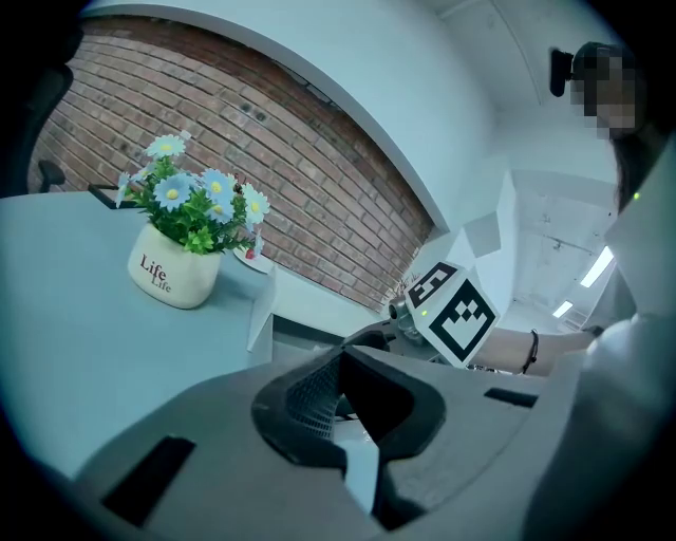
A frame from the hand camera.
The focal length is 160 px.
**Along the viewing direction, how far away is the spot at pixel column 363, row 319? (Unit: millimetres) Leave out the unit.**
334

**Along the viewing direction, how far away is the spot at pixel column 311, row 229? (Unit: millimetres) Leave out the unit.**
650

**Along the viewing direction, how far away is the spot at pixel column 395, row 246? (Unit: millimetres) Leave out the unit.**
877

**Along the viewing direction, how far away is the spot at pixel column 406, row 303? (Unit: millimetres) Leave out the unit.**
165

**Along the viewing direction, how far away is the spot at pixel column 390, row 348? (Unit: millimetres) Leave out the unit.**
154

